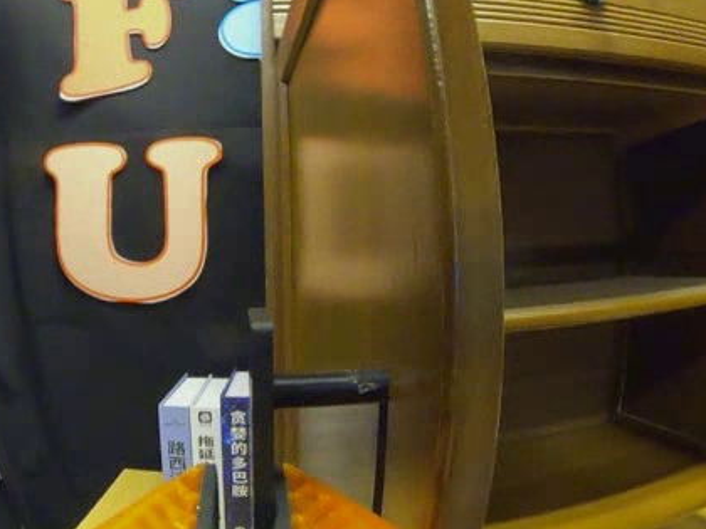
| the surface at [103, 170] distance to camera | 32.9in. |
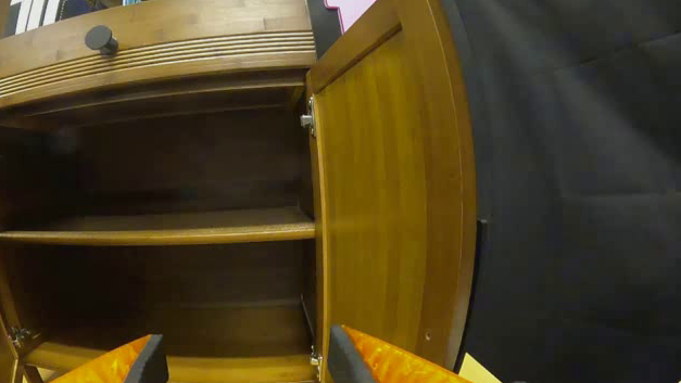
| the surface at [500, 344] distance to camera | 40.7in. |
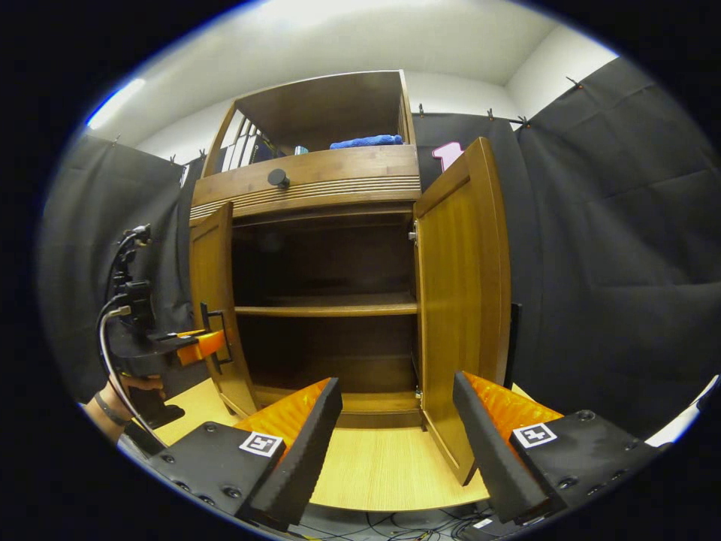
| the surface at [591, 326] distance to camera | 24.1in. |
